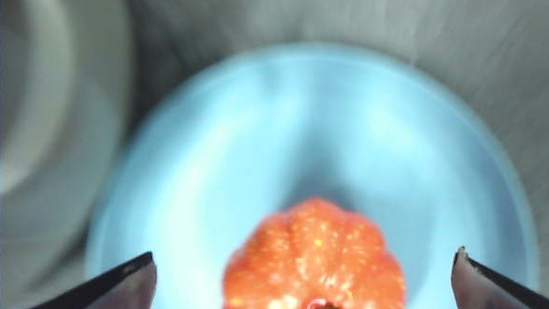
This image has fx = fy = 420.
What planar nudge makes the fingers point straight at the blue plate at pixel (234, 146), in cm?
left: 3.7 cm; up: 1.0 cm
how much further does the gripper need to advance to be level with the pumpkin at pixel (314, 297)
I need it in cm.
about 1.9 cm
Does the hand's line of travel pass the pumpkin at pixel (314, 297) at a distance of 5 cm or less? Answer yes or no.
yes
